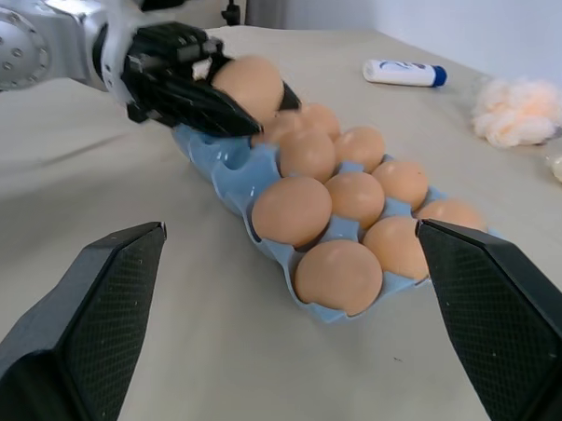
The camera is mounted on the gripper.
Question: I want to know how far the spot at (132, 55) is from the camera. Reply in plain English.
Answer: Estimated at 8.8in.

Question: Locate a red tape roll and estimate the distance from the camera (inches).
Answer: No red tape roll in view, so I can't say.

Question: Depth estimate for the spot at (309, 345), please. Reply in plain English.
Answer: Depth: 8.0in.

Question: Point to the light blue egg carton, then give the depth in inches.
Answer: (222, 166), 9.5in

